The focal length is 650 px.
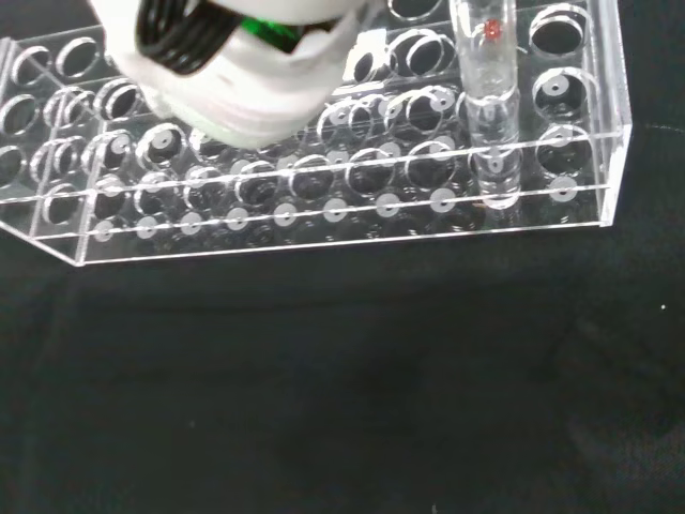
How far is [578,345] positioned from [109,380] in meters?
0.199

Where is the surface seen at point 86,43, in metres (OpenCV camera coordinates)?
(-0.108, -0.090, 0.276)

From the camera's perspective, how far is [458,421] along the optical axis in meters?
0.245

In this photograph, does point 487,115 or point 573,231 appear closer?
point 487,115

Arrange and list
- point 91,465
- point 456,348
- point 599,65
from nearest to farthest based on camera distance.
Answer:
point 599,65 → point 456,348 → point 91,465

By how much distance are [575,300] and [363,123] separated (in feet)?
0.350

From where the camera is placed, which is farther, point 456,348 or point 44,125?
point 44,125

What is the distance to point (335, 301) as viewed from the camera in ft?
0.905

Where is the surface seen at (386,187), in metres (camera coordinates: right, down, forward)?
(0.017, -0.029, 0.267)

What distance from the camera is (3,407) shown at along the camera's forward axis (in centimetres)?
30.4

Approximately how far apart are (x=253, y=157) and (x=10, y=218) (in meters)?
0.108

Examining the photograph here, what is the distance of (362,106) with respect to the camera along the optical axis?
26.1 centimetres

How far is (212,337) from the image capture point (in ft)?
0.939

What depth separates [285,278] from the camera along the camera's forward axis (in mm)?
286

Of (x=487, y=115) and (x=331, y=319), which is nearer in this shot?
(x=487, y=115)

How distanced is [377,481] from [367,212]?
111mm

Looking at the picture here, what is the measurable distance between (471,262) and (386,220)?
1.64 inches

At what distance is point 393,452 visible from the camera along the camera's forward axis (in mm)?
247

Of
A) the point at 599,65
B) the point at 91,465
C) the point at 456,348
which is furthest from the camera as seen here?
the point at 91,465

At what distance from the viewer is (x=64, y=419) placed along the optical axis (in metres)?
0.292

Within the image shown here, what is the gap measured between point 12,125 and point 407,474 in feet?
0.708

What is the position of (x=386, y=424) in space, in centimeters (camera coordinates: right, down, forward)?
(1.6, 6.4, 25.2)

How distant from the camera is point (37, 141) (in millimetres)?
282
